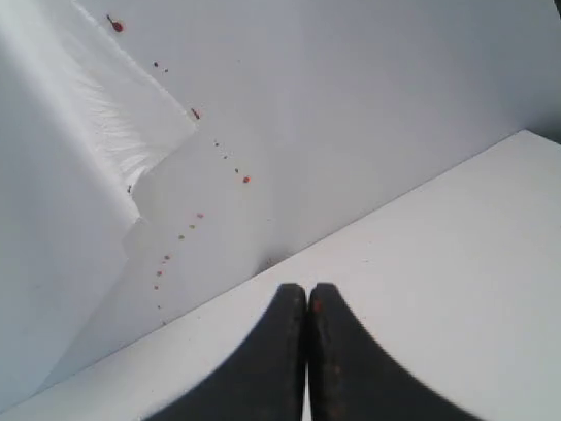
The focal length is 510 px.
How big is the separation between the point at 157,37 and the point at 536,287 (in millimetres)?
503

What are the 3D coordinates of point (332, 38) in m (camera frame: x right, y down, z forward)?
(0.065, -0.215, 0.634)

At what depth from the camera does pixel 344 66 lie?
2.126ft

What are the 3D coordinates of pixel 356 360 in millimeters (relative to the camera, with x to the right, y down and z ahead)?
(12, 24, 81)

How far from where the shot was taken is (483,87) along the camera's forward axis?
66.2 cm

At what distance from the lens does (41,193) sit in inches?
26.45

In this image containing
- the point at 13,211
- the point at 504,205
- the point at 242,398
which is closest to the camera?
the point at 242,398

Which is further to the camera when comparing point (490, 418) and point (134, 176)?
point (134, 176)

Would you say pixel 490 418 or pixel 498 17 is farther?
pixel 498 17

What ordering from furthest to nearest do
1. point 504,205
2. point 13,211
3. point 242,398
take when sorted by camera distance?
point 13,211
point 504,205
point 242,398

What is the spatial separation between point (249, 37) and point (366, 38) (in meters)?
0.147

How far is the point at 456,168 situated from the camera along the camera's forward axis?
0.711 metres

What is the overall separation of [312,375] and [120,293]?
718 millimetres

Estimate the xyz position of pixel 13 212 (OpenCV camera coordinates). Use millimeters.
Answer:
(-356, 2, 700)

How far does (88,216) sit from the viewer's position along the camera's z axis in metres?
0.675

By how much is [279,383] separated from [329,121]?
0.624m

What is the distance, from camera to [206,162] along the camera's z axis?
2.285 feet

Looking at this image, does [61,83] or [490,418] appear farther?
[61,83]

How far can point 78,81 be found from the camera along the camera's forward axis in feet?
2.058

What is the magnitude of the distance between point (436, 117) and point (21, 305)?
0.651 metres

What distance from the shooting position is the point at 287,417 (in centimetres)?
6.4

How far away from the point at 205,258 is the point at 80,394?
254mm

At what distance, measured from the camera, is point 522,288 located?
44.1 centimetres
